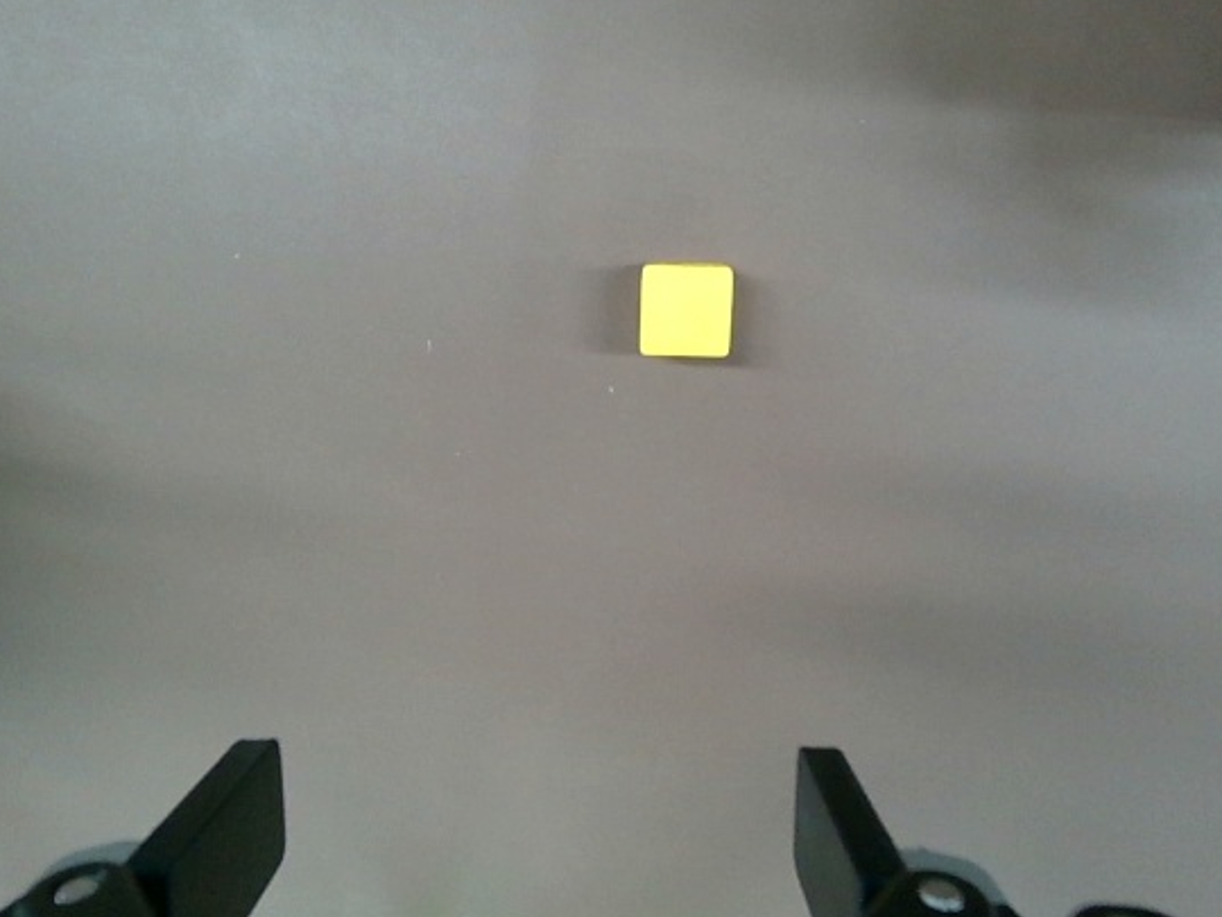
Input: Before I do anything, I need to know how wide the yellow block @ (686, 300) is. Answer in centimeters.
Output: 4.9 centimeters
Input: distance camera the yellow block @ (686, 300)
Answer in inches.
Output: 18.7 inches
